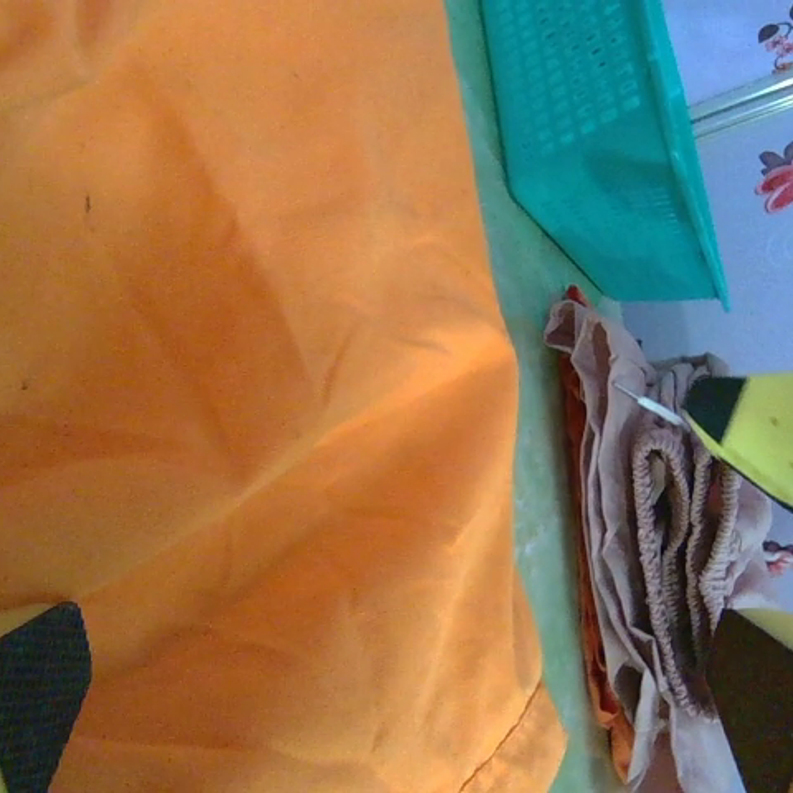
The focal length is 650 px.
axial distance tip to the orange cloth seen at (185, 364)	41 mm
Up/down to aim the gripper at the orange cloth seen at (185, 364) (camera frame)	up
